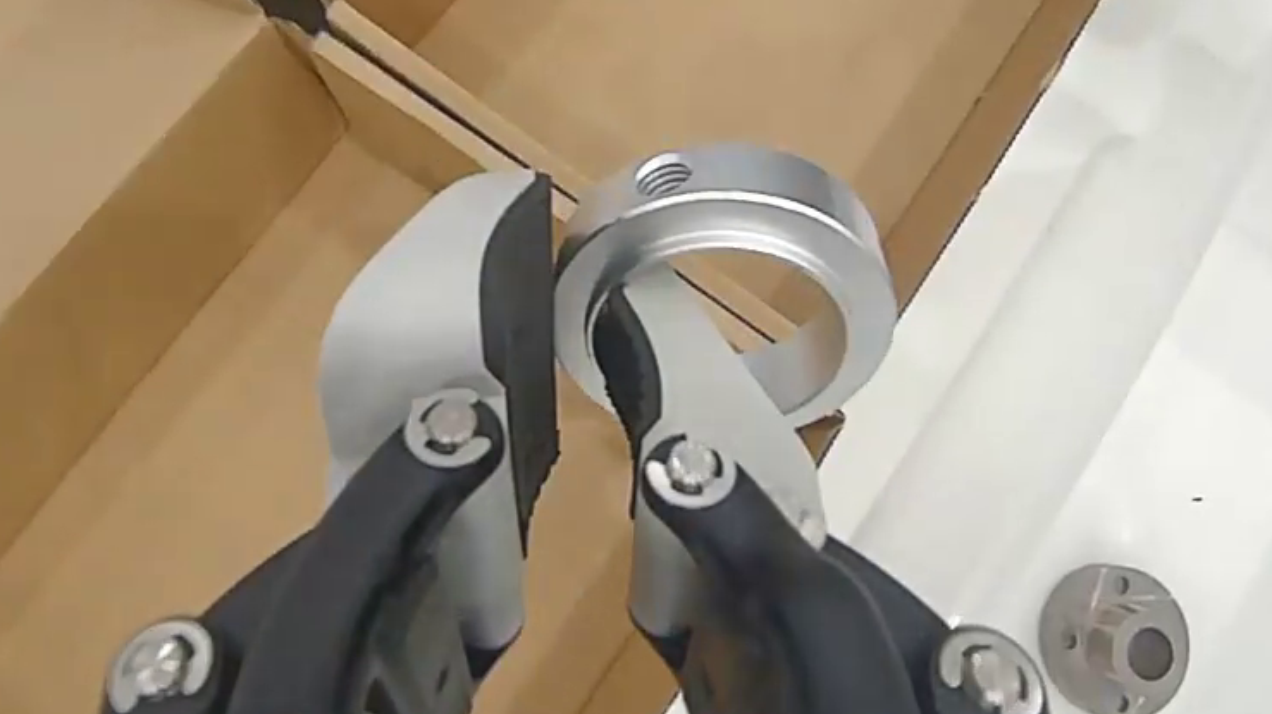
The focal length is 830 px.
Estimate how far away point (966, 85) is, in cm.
34.5
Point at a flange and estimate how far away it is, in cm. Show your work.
Pixel: (1117, 639)
Endpoints: (1040, 643), (1186, 643)
Apparent span = 1186 − 1040 = 146 px
Physical span ≈ 4.9 cm
Depth = focal length × physical span / apparent span = 830 × 4.9 / 146 = 27.9 cm
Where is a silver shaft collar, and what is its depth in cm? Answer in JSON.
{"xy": [727, 233], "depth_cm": 12.2}
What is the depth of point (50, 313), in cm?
25.9
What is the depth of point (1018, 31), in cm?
35.2
